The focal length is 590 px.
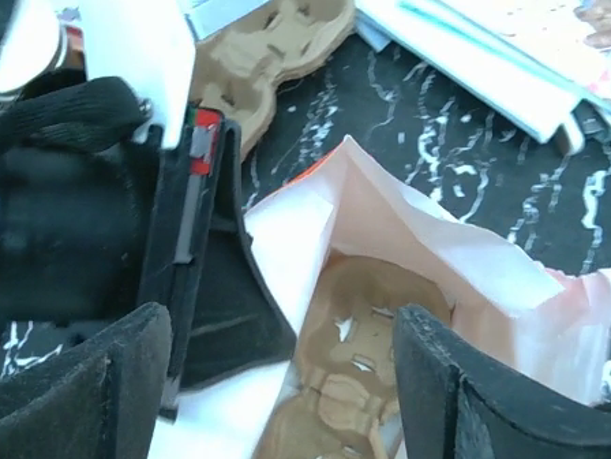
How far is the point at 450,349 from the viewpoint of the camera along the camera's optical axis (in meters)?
0.110

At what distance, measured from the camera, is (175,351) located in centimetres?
19.7

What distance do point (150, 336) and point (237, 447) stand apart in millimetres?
137

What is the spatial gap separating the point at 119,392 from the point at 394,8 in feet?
1.548

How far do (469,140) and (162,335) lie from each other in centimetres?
42.6

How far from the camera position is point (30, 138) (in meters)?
0.174

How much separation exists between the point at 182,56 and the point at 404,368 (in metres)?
0.112

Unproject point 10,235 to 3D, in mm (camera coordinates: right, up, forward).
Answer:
(-81, -2, 163)

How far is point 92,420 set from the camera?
0.097m

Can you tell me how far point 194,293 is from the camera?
7.75 inches

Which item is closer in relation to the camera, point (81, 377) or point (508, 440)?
point (508, 440)

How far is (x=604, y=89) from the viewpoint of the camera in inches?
18.40

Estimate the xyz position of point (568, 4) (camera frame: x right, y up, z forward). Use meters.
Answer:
(0.220, 0.188, 0.497)

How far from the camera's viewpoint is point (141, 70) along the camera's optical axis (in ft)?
0.611

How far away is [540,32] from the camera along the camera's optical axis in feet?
1.590

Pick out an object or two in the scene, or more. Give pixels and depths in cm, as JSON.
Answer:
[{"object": "brown pulp cup carrier", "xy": [343, 418], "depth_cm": 45.1}]

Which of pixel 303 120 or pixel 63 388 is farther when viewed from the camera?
pixel 303 120

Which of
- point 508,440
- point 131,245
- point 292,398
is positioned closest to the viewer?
point 508,440
